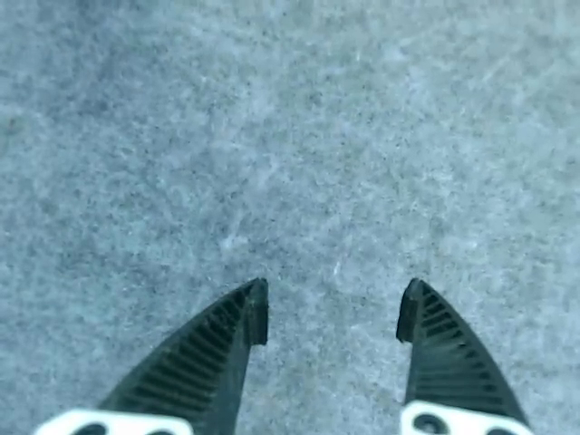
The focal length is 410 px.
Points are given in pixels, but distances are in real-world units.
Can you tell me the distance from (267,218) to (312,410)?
0.07 m

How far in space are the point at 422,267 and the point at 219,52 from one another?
105 millimetres

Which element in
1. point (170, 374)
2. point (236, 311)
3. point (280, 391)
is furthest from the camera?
point (280, 391)

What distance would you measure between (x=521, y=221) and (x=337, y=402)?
0.09m

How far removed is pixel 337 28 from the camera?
0.15m

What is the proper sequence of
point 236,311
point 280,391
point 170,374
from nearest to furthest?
point 170,374 → point 236,311 → point 280,391

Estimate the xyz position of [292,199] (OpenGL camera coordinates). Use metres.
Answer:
(-0.003, 0.006, -0.143)

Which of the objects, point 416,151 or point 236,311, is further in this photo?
point 416,151

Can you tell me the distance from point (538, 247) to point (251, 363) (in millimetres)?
106

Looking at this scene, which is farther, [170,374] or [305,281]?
[305,281]

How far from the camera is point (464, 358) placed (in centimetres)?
8.7

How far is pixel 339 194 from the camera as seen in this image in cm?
14.3

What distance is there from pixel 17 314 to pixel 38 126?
66mm

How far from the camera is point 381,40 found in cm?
14.9

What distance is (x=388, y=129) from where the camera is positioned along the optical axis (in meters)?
0.14

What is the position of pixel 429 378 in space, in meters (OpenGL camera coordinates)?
(0.026, -0.032, -0.082)

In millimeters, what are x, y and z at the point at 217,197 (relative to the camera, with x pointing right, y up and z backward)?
(-29, 7, -143)

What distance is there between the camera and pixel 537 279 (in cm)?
14.1

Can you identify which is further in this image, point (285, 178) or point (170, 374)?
point (285, 178)

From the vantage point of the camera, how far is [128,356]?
0.14 metres

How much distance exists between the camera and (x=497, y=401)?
7.8 cm

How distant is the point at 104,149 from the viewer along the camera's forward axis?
145 mm

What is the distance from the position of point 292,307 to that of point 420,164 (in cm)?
6.7
